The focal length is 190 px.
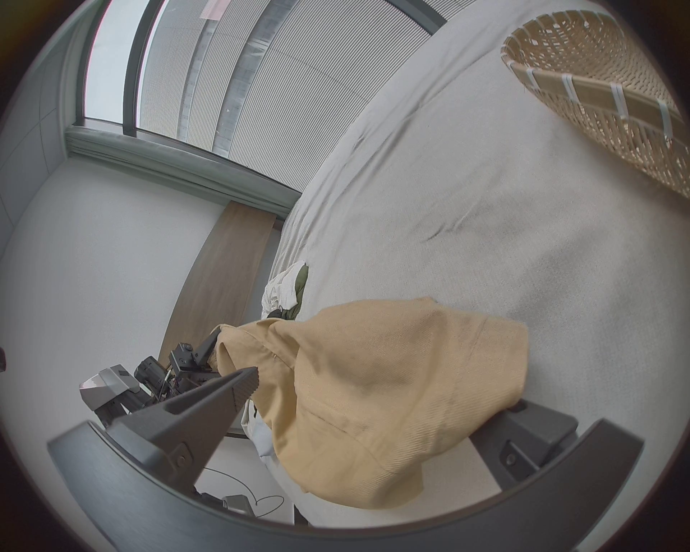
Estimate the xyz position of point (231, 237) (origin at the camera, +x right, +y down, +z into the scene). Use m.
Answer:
(-0.759, -0.265, 1.130)

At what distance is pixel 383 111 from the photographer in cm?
46.5

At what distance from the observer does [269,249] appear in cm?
129.4

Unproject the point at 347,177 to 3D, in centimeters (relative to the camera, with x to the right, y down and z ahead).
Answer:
(1.0, -28.6, 50.2)

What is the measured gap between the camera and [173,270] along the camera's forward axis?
87.9cm

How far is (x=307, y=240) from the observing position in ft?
2.14

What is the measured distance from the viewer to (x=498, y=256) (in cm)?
12.6

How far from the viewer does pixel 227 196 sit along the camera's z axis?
3.903 feet

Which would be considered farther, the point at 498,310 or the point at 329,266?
the point at 329,266

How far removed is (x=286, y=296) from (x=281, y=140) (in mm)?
1065

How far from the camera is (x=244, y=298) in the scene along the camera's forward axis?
1.01 meters

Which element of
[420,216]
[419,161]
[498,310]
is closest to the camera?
[498,310]

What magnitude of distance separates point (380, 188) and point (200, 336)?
105.9 centimetres

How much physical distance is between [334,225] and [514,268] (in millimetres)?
408

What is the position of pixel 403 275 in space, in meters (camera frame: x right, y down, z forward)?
(0.072, -0.001, 0.219)

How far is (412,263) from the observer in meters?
0.21

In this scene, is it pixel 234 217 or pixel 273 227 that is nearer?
pixel 234 217

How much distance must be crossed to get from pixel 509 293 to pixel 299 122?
1302 millimetres

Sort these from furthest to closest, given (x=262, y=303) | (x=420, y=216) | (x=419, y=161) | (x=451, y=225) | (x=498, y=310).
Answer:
1. (x=262, y=303)
2. (x=419, y=161)
3. (x=420, y=216)
4. (x=451, y=225)
5. (x=498, y=310)

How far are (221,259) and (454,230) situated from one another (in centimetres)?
123.2

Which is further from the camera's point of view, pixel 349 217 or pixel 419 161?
pixel 349 217

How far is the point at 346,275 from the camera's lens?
1.107 ft

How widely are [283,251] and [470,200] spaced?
98.2 cm
